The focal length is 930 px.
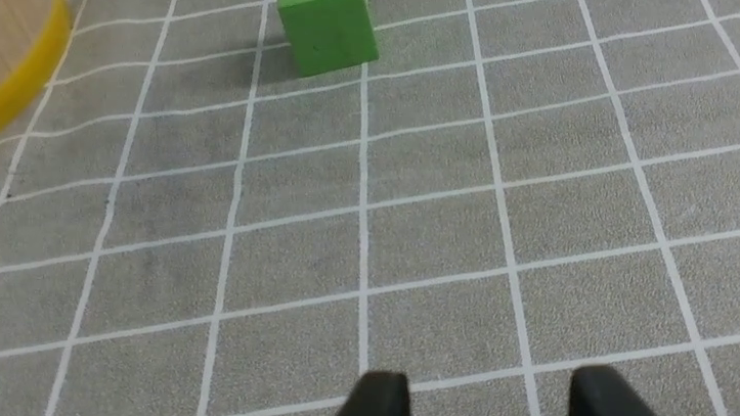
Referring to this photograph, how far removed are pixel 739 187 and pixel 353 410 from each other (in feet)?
0.786

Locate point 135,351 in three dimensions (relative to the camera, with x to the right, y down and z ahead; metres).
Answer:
(-0.076, 0.047, 0.310)

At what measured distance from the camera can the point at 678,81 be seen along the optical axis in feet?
1.159

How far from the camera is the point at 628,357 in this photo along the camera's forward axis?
0.266 metres

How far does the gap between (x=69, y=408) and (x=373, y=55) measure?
0.630ft

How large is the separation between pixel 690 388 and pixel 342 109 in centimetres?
18.9

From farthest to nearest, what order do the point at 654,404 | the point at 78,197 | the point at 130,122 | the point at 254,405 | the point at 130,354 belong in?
1. the point at 130,122
2. the point at 78,197
3. the point at 130,354
4. the point at 254,405
5. the point at 654,404

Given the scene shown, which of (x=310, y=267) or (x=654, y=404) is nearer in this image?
(x=654, y=404)

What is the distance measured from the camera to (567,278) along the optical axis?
0.958 ft

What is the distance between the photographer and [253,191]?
0.358m

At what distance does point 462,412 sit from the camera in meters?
0.265

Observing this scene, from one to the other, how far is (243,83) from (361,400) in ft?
1.059

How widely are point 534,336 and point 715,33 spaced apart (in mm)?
171

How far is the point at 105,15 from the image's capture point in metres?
0.487

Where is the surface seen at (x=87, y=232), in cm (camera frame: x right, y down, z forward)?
(-10.6, 0.9, 36.1)

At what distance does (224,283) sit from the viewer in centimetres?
32.4

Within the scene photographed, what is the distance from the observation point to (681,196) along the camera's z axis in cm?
30.7

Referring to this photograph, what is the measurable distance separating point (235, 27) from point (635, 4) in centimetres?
18.8

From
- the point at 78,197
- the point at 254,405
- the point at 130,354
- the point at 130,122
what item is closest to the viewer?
the point at 254,405

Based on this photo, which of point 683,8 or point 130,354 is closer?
point 130,354

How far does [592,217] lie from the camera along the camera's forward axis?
309 millimetres

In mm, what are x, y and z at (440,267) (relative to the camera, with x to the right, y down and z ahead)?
(24, 20, 308)

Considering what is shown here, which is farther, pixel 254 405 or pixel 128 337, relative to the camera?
pixel 128 337
